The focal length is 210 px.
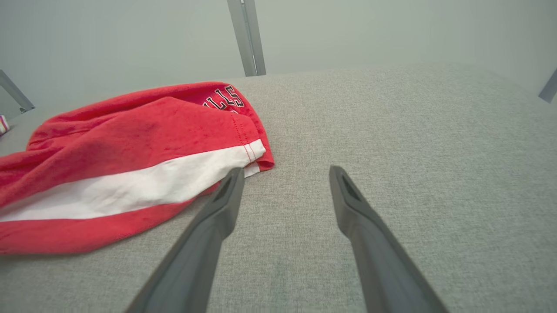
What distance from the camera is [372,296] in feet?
0.205

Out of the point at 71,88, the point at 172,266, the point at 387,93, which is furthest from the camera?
the point at 71,88

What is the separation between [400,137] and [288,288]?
184 millimetres

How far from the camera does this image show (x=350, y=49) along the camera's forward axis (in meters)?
0.623

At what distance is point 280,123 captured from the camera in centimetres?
26.2

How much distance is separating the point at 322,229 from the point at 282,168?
0.231 feet

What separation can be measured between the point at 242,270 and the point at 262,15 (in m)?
0.637

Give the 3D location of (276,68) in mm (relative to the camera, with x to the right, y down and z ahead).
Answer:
(-1, -277, 678)

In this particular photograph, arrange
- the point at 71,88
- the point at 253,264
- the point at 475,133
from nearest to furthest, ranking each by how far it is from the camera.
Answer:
the point at 253,264
the point at 475,133
the point at 71,88

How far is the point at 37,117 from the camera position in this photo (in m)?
0.379

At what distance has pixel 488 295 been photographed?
0.124 m

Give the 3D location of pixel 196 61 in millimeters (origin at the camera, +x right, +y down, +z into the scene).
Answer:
(-252, -292, 665)

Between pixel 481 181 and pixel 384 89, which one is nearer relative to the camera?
pixel 481 181

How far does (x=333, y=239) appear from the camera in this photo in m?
0.158

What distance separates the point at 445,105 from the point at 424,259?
0.210 m

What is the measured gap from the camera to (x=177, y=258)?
6.3 cm

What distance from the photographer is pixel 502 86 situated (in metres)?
0.290

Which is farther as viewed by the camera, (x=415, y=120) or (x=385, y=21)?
(x=385, y=21)

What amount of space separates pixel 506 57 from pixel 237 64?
823 millimetres

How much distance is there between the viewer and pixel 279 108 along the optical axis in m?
0.288

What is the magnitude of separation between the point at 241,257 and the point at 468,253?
15.9 cm

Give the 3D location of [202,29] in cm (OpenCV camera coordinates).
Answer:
(-21.4, -36.0, 60.4)

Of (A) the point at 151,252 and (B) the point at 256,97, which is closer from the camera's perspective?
(A) the point at 151,252
